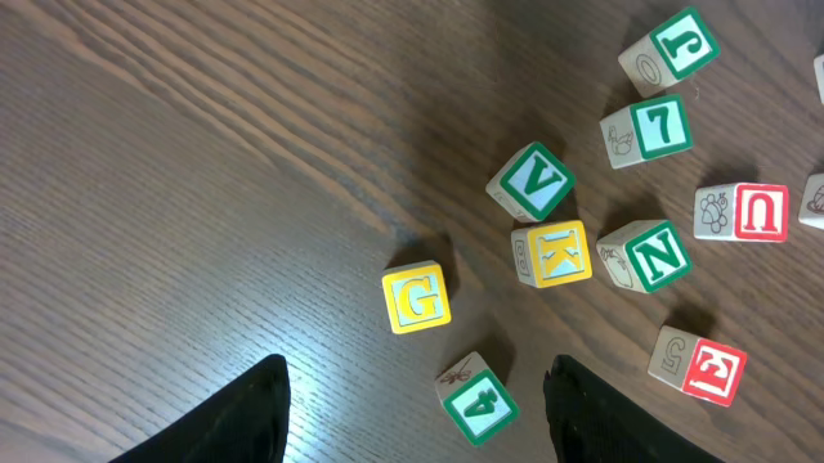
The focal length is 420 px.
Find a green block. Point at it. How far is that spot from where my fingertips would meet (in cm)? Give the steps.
Where the fingertips would meet: pixel (410, 380), depth ~ 9.5 cm
Green block: pixel (482, 409), depth ~ 20.9 cm
Ahead = object depth - fingertip depth = 20.9 - 9.5 = 11.4 cm
Right of the fingertips ~ 3.5 cm
Down from the fingertips ~ 5.5 cm
Total distance = sqrt(ahead**2 + right**2 + down**2) = sqrt(11.4**2 + 3.5**2 + 5.5**2) = 13.1 cm
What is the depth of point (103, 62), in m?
0.227
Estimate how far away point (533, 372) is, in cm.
24.1
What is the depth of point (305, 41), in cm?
23.4
